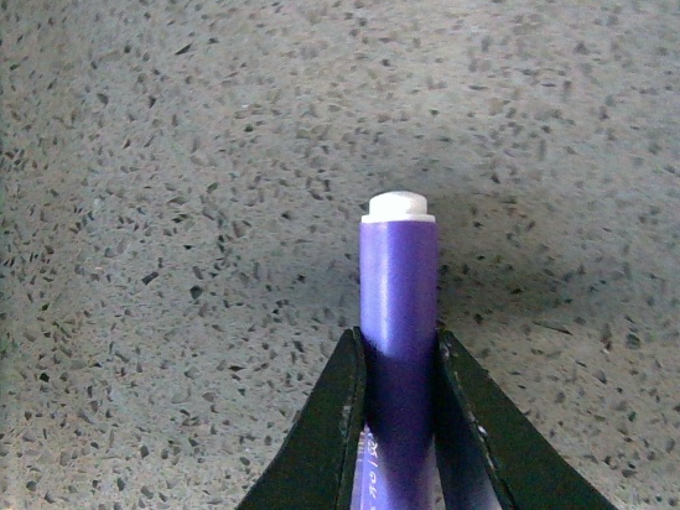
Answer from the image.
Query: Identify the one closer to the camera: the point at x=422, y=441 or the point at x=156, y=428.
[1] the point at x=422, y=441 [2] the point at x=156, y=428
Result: [1] the point at x=422, y=441
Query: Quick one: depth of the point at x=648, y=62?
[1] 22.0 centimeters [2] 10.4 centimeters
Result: [2] 10.4 centimeters
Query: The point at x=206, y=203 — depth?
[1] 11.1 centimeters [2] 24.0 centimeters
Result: [1] 11.1 centimeters
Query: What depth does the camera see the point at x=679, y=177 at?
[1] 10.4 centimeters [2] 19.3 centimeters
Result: [1] 10.4 centimeters
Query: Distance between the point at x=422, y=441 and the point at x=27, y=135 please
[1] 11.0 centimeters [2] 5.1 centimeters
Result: [1] 11.0 centimeters
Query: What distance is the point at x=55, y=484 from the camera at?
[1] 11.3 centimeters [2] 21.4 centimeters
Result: [1] 11.3 centimeters
